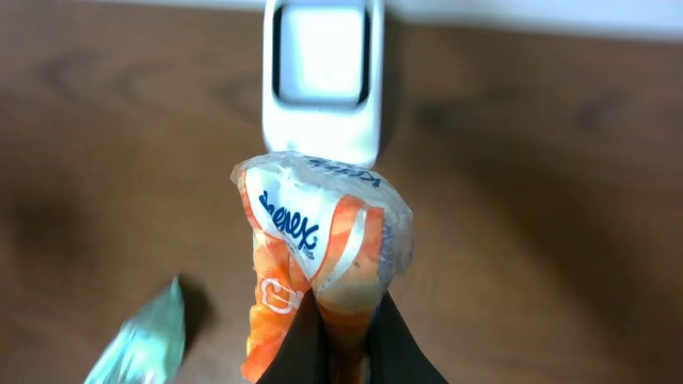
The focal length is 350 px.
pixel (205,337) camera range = 284 mm
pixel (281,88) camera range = 254 mm
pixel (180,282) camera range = 296 mm
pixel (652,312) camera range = 262 mm
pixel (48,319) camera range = 298 mm
